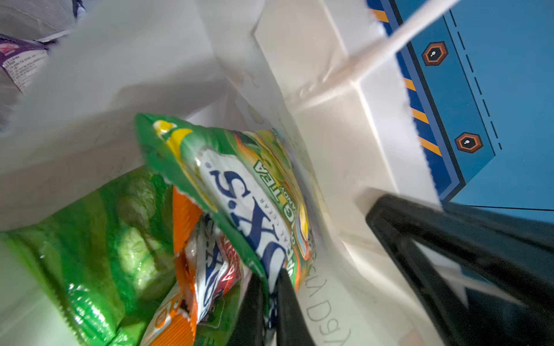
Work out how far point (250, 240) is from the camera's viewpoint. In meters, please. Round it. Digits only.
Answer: 0.08
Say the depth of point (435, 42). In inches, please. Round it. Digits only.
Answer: 16
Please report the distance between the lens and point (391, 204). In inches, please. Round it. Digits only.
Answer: 3
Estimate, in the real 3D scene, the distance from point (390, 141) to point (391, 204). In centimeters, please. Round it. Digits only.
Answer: 2
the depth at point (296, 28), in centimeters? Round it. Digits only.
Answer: 7
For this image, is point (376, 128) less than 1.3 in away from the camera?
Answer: No.
